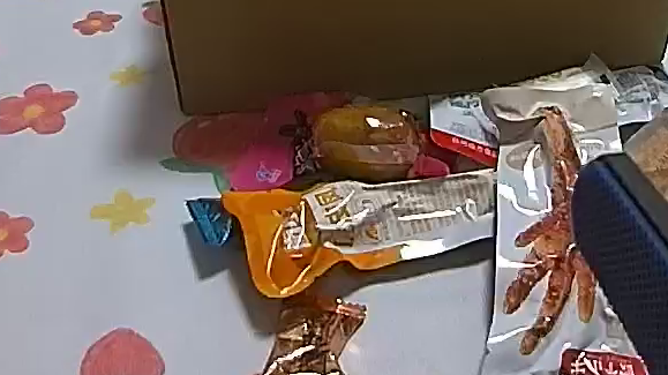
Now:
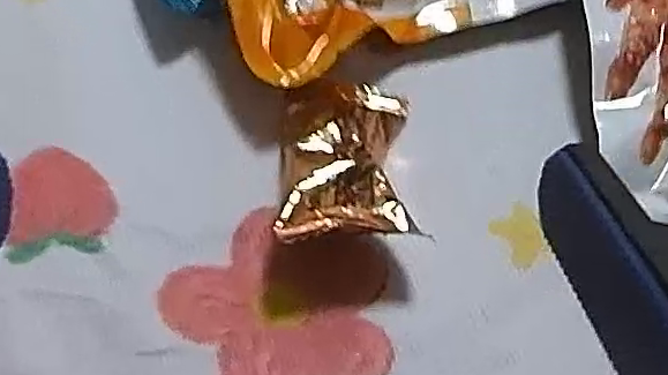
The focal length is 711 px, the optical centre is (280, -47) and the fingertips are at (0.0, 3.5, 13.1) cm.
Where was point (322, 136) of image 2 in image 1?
[297, 330]
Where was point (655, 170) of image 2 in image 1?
[533, 358]
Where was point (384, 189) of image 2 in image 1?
[334, 364]
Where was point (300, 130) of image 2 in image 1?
[287, 326]
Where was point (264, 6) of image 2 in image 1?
[269, 245]
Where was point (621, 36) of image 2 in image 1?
[521, 265]
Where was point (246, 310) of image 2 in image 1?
out of view
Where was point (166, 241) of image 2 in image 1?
out of view
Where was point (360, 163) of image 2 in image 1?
[318, 347]
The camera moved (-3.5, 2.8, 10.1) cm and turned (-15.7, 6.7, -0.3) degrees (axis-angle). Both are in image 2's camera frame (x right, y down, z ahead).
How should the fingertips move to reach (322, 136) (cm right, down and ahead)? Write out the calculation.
Match in image 1: (297, 330)
Lens distortion: large, but it has little effect on this depth
With the camera's turn undone = (297, 330) rotated by (15.7, -6.7, 0.3) degrees = (214, 108)
Shift in x = 214 − 322 = -108 px
Pixels from centre = 214 − 280 = -66 px
Depth = (focal length × move right − pixels from centre × move ahead) ÷ shift = (711 × (-3.5) − (-66) × 10.1) ÷ (-108) = (-2488.5 − (-666.6)) ÷ (-108) = -1821.9 ÷ (-108) = 16.9 cm
Right of the camera ≈ 1.0 cm
Down from the camera ≈ 4.5 cm
Offset = (right, down, depth) − fingertips = (1.0, 4.5, 16.9) − (0.0, 3.5, 13.1) = (1.0, 1.0, 3.8) cm
If I closed now, would that point be between the fingertips? no
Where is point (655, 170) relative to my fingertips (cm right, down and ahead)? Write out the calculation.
Match in image 1: (533, 358)
Lens distortion: large, but it has little effect on this depth
With the camera's turn undone = (533, 358) rotated by (15.7, -6.7, 0.3) degrees = (420, 122)
Shift in x = 420 − 655 = -235 px
Pixels from centre = 420 − 280 = 140 px
Depth = (focal length × move right − pixels from centre × move ahead) ÷ shift = (711 × (-3.5) − 140 × 10.1) ÷ (-235) = (-2488.5 − 1414) ÷ (-235) = -3902.5 ÷ (-235) = 16.6 cm
Right of the camera ≈ 10.1 cm
Down from the camera ≈ 5.9 cm
Offset = (right, down, depth) − fingertips = (10.1, 5.9, 16.6) − (0.0, 3.5, 13.1) = (10.1, 2.4, 3.5) cm
If I closed now, would that point be between the fingertips? no
